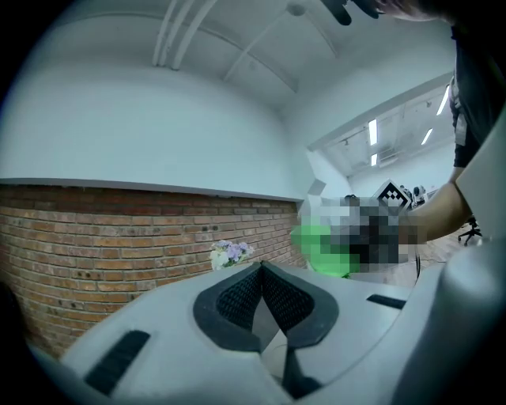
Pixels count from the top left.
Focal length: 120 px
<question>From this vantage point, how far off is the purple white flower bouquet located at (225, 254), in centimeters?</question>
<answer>51.3 cm</answer>
